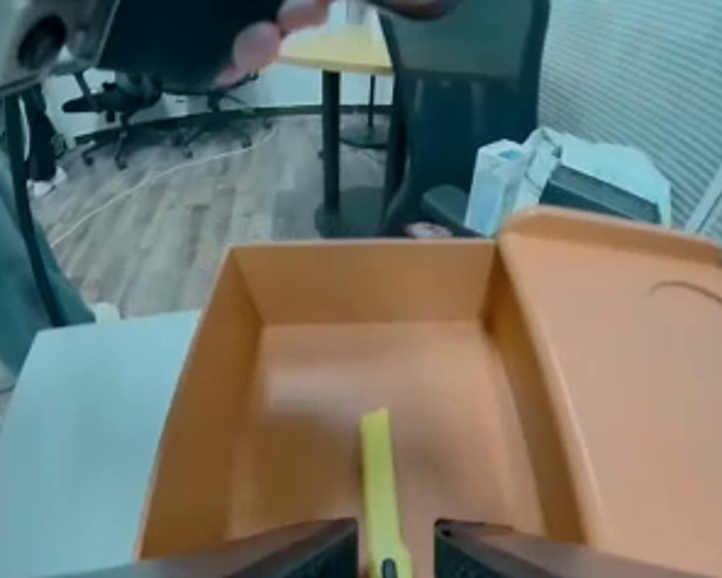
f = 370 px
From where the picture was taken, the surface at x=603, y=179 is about 0.757 meters away.
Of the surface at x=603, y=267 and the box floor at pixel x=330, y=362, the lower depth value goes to the surface at x=603, y=267.
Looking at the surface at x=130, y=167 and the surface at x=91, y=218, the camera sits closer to the surface at x=91, y=218.
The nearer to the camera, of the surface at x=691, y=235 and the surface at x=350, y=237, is the surface at x=691, y=235.
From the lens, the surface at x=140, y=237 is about 1.621 meters away.
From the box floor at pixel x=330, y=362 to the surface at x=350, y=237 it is 1.438 meters.
